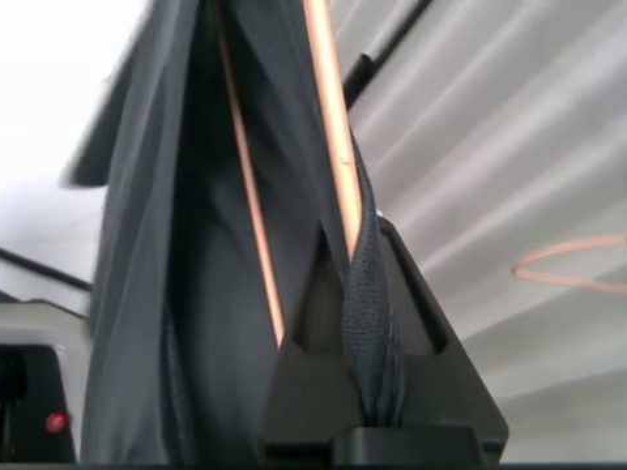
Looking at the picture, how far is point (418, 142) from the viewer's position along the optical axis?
1408mm

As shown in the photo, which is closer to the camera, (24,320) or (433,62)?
(24,320)

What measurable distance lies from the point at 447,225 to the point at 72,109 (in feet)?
3.928

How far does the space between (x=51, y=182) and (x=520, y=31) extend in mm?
1292

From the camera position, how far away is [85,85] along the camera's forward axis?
129.9 cm

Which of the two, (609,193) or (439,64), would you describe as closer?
(609,193)

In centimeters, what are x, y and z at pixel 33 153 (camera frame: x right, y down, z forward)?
(-75.0, -21.9, 112.5)

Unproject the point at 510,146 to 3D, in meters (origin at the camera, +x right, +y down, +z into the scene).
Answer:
(0.539, -0.242, 1.151)

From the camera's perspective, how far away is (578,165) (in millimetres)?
1004

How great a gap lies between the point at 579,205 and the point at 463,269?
388 millimetres

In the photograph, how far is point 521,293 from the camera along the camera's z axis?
1.151 meters

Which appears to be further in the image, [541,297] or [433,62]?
[433,62]

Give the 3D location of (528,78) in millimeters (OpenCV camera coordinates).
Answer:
(559, -407, 1088)

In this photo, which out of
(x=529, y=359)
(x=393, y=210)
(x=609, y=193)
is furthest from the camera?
(x=393, y=210)

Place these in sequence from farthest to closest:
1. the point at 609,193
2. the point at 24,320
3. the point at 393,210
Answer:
the point at 393,210, the point at 609,193, the point at 24,320

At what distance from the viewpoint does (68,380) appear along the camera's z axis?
0.729 m

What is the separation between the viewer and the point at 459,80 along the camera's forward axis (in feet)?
4.098

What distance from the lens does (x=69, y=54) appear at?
4.339 ft

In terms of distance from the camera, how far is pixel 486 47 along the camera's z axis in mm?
1165

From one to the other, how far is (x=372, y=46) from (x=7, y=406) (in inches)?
57.12

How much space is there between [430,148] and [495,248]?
395mm

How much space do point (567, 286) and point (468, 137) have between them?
508 millimetres

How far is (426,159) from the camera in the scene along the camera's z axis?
1410 mm
